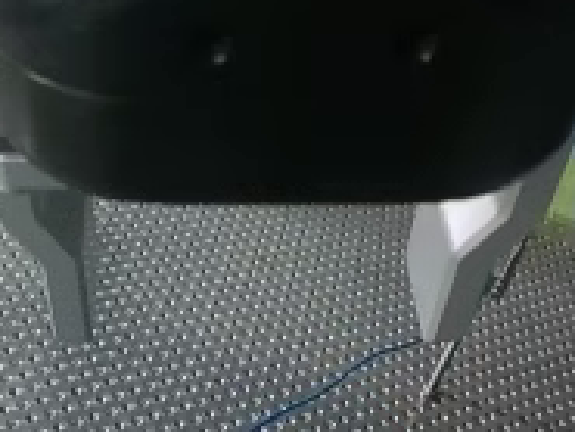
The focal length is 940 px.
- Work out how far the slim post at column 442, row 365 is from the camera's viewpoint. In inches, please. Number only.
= 30.7
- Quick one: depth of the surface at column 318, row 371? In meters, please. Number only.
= 0.774
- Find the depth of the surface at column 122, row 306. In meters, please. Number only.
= 0.775
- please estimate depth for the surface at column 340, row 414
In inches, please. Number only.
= 29.0
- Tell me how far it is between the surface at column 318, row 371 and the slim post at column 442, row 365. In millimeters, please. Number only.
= 100
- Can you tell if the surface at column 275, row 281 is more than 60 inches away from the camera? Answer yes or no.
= no
